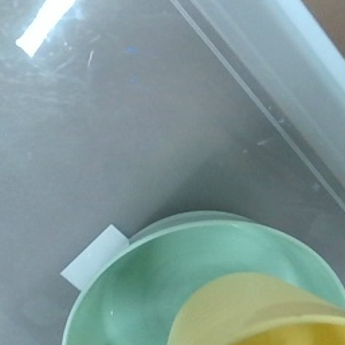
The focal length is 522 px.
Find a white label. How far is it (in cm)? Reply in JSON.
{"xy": [89, 261], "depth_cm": 25.0}
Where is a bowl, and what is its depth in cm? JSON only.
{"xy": [117, 318], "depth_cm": 24.9}
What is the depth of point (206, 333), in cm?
15.8
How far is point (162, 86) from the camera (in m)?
0.225
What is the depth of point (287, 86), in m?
0.228
